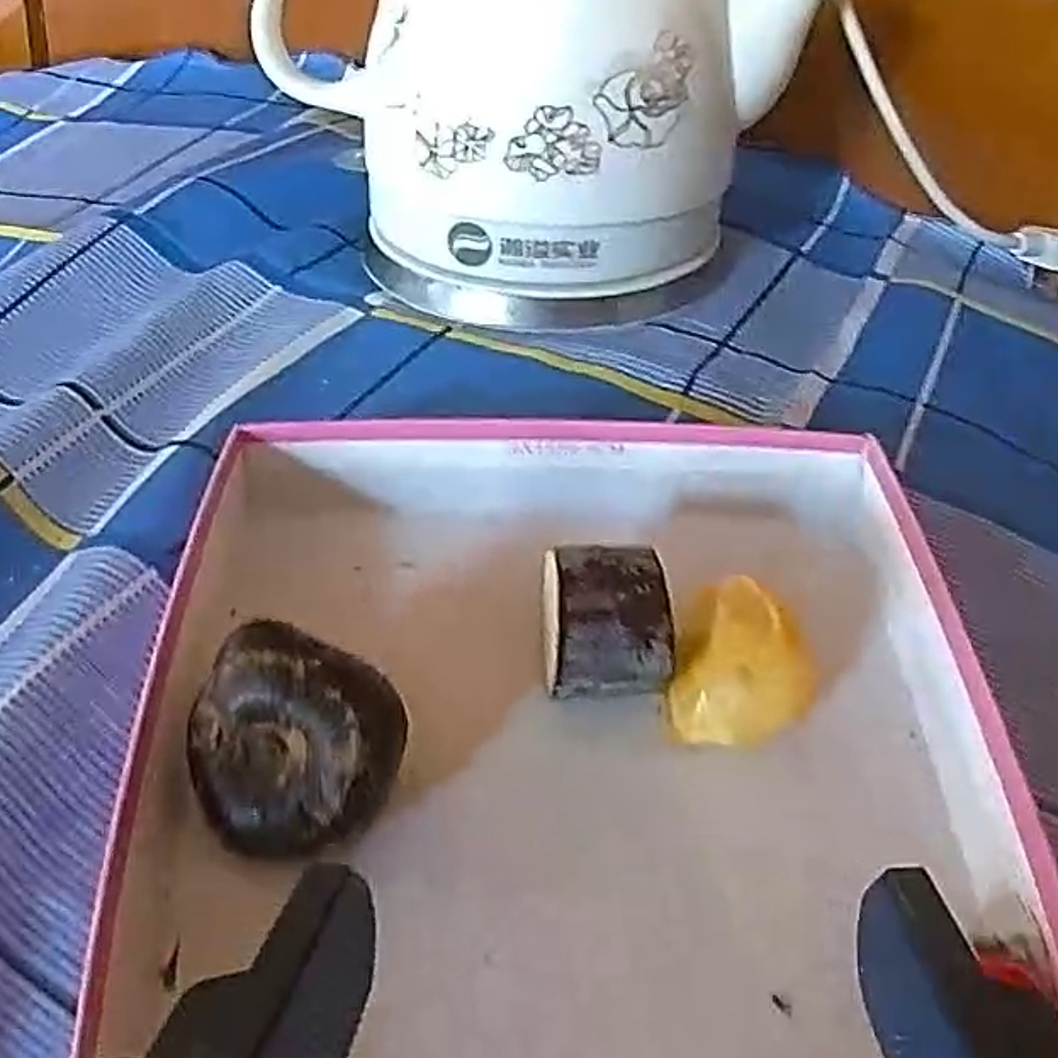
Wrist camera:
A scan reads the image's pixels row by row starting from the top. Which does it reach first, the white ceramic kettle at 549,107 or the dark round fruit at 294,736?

the white ceramic kettle

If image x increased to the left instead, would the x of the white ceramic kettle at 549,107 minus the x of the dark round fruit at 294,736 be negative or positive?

negative

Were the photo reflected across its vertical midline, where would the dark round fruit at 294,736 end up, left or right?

right

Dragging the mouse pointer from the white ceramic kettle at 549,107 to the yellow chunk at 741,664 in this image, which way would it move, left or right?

right

